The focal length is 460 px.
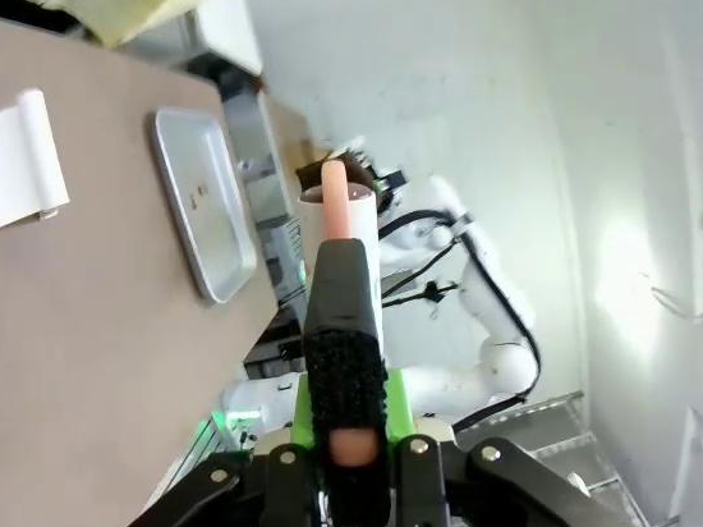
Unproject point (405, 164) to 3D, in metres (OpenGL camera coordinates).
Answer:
(0.430, 0.783, -3.568)

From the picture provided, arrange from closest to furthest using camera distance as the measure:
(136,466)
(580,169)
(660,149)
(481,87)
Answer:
(136,466), (660,149), (580,169), (481,87)

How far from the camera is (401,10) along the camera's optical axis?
3324 millimetres

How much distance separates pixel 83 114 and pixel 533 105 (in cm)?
356.6

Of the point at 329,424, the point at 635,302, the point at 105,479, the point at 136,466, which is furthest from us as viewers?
the point at 635,302

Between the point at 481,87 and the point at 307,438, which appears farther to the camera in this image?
the point at 481,87

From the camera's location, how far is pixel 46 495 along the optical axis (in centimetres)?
32.1

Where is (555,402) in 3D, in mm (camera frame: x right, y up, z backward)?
(1878, -1253, -3822)

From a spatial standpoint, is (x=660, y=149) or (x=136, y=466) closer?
(x=136, y=466)

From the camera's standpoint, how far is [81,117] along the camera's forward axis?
1.688 feet

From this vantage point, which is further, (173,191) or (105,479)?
(173,191)

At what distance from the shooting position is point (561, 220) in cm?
353.4

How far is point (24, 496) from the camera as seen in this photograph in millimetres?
296

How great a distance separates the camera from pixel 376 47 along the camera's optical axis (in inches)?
134.07

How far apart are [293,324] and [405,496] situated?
2.33 meters

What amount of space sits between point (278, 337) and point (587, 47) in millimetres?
2574

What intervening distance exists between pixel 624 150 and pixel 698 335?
1.15m

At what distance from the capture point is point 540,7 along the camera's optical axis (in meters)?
2.88

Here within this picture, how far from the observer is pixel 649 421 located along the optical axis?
251.0 cm

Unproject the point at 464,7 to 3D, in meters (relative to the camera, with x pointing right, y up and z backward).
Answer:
(0.922, 2.079, -3.277)

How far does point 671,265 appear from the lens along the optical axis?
2094 mm

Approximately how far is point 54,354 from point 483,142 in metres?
3.53

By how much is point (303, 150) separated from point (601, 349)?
273.7 cm
